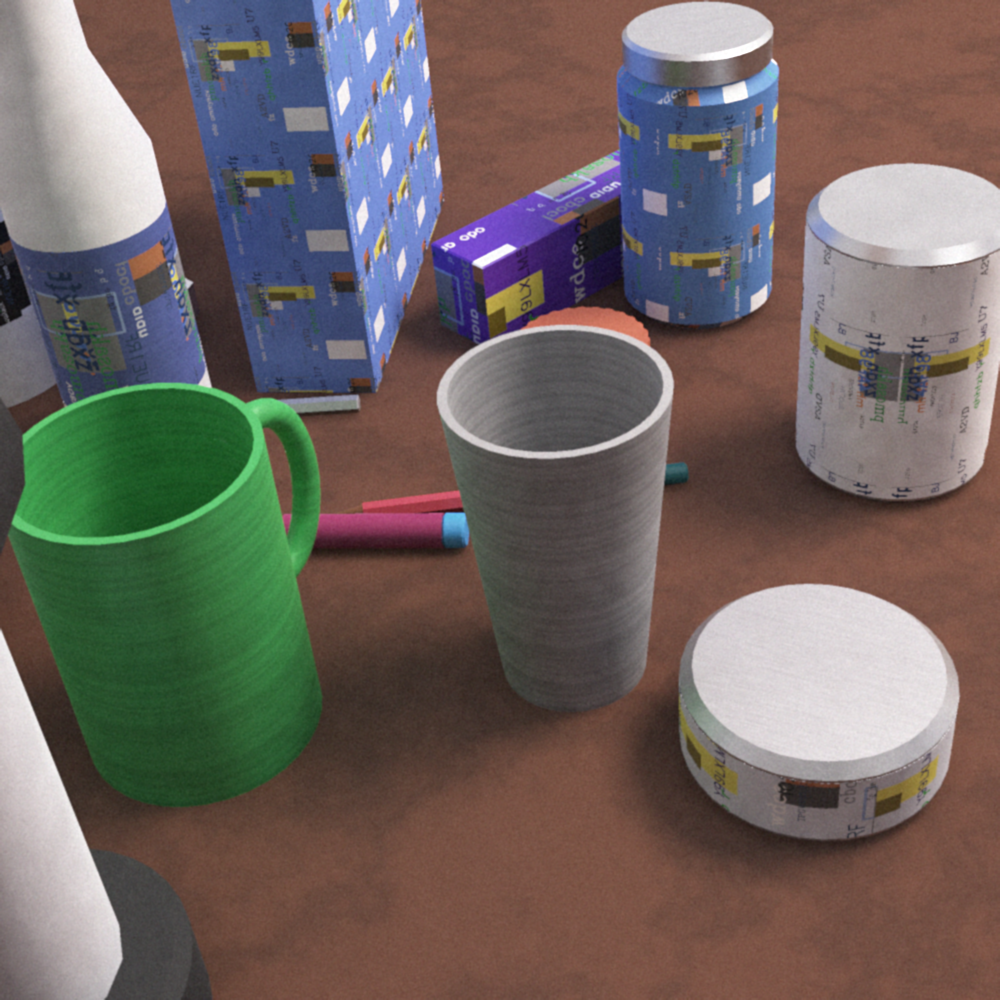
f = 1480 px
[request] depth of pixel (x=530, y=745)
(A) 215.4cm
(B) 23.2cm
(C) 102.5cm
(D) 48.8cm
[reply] D
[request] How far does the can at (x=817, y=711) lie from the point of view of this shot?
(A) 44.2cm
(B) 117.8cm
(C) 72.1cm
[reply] A
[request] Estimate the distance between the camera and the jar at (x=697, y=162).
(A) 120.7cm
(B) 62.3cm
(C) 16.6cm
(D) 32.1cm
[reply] B
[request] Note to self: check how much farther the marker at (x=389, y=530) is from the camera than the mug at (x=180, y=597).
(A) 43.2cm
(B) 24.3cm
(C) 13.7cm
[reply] C
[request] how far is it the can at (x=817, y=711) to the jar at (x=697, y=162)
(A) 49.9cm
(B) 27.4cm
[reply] B
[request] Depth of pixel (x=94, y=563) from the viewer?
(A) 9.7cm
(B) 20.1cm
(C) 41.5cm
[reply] C
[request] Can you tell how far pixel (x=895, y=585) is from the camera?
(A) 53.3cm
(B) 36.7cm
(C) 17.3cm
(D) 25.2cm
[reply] A
